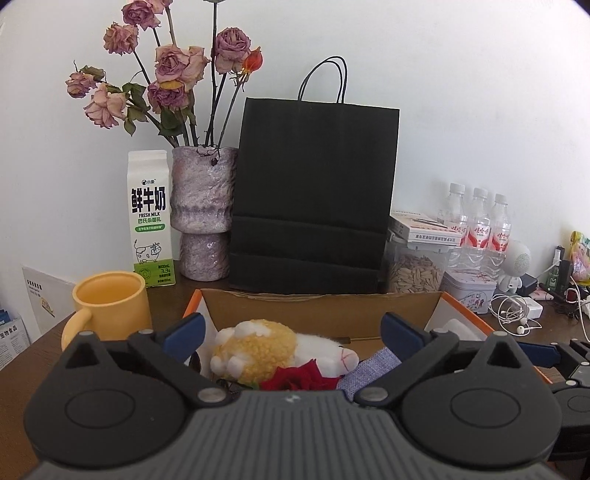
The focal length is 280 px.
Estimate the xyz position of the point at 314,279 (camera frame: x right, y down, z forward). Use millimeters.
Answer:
(35, 55, 459)

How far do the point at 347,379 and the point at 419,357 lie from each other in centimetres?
17.5

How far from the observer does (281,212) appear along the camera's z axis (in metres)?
0.441

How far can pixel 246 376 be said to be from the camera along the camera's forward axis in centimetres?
19.3

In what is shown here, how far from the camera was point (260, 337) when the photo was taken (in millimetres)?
204

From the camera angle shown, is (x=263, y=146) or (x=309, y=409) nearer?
(x=309, y=409)

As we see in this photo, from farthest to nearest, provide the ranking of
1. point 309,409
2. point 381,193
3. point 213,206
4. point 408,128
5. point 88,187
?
point 88,187, point 408,128, point 213,206, point 381,193, point 309,409

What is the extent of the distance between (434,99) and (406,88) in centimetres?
6.4

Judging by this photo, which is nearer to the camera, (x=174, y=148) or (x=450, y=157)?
(x=174, y=148)

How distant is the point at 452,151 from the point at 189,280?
0.584 meters

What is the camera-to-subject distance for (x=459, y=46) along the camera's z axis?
0.405 m

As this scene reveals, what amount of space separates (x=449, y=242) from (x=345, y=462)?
41.3cm

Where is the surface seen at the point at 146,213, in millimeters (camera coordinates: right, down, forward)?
(-237, -54, 398)

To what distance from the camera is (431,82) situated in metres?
0.442

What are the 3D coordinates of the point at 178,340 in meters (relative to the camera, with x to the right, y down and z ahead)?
(-0.048, 0.039, 0.102)

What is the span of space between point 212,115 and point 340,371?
1.279 feet

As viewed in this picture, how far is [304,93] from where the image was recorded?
1.536 ft

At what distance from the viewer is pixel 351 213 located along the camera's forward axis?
0.425 metres

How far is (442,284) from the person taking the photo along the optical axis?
0.460 metres

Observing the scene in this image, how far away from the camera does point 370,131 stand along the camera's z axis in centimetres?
38.8

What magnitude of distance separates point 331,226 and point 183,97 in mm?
304

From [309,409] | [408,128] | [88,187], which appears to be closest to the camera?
[309,409]
